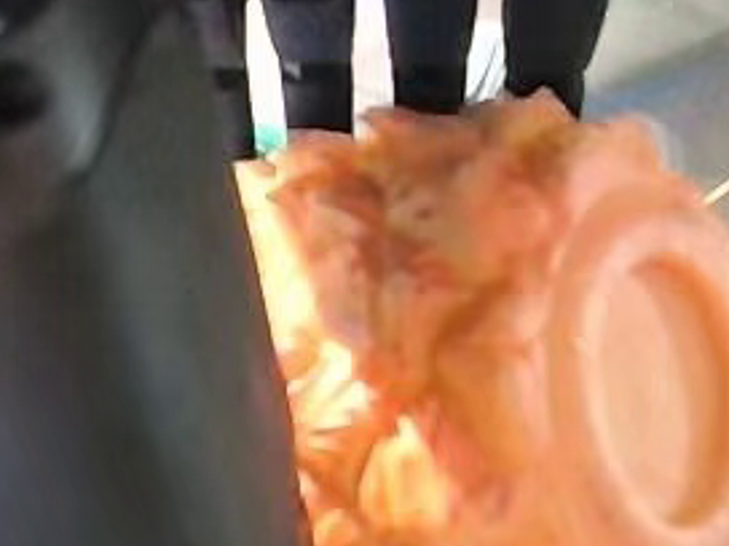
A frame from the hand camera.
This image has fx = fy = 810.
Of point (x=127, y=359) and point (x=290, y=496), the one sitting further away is point (x=290, y=496).
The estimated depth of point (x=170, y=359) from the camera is 5.4 centimetres.
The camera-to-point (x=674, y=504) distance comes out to 10.0 centimetres.
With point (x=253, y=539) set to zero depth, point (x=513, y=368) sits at 2.5 centimetres.
